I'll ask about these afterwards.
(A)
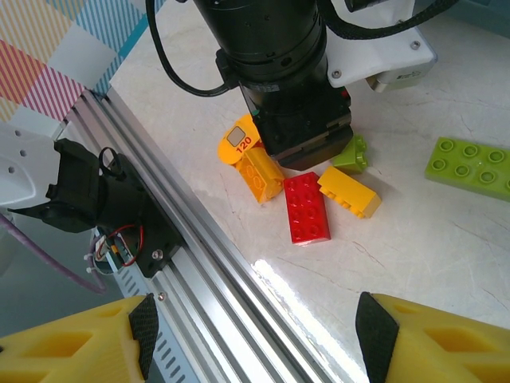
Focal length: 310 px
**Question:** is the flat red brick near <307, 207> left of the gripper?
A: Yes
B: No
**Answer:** B

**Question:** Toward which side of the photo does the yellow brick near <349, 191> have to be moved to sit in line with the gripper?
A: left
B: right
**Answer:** A

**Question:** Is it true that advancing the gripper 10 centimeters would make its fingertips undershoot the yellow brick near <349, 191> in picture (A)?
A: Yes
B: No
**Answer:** A

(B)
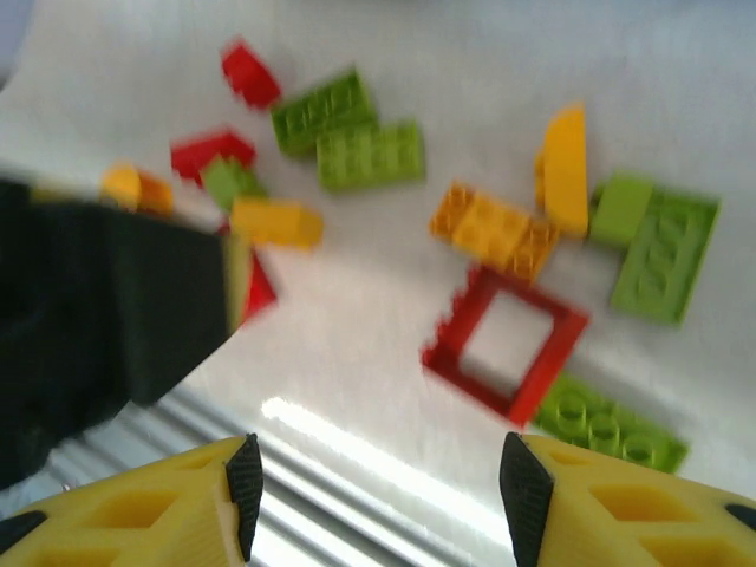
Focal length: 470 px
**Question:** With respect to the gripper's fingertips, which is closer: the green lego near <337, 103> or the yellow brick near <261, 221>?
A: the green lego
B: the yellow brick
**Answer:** B

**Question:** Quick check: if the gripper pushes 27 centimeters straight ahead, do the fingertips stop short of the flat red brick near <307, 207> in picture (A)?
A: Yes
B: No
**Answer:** B

